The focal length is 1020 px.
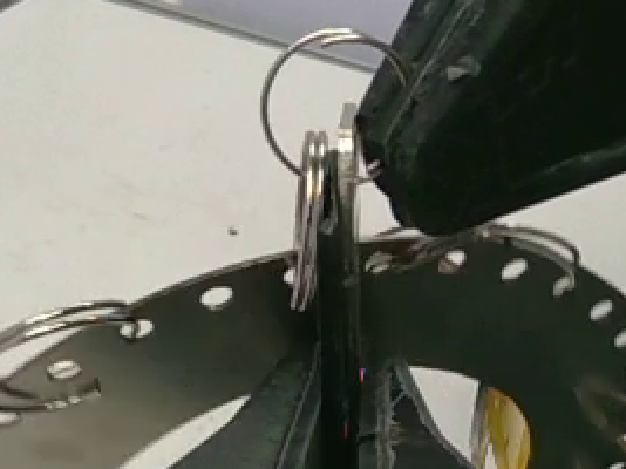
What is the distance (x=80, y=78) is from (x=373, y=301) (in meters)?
0.72

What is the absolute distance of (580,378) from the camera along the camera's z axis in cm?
16.2

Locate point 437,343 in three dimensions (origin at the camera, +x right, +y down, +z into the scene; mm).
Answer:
(19, 17, 153)

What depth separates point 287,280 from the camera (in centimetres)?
14.6

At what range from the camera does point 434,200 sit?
11.3 cm

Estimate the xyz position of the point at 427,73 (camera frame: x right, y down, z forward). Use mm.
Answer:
(13, -18, 115)

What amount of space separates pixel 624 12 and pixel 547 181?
21 millimetres

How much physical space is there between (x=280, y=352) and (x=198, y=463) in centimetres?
5.4

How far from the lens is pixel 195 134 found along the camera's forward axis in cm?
76.8

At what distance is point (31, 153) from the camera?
74.0 cm

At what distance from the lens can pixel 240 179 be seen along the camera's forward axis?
0.72m

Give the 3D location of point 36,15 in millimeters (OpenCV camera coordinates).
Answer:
(-242, -193, 917)

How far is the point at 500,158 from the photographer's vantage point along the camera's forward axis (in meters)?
0.11

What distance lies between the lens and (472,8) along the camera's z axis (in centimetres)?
11.3

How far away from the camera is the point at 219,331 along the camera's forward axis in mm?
149
